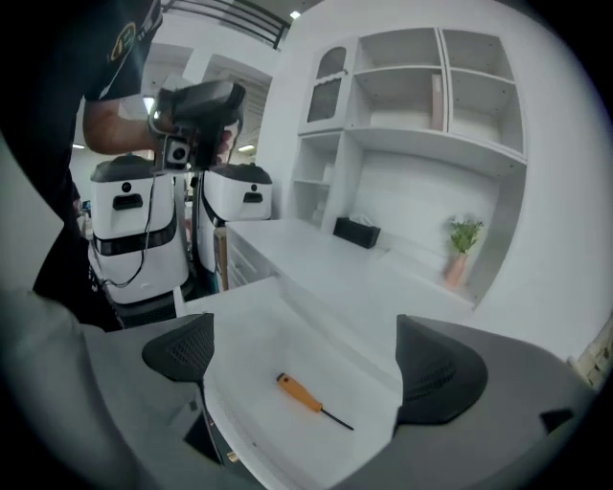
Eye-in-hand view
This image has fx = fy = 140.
Between the surface at (330, 281) and the black tissue box at pixel (356, 232), the distance is 40.0 cm.
Between the pulled-out drawer at pixel (286, 345) and the surface at (376, 261), the distance is 42.8 cm.
Between the surface at (322, 292) and the surface at (226, 347), the distance is 24.4 cm.
Between the surface at (294, 373) and the surface at (253, 273), the distance is 33.8 cm.
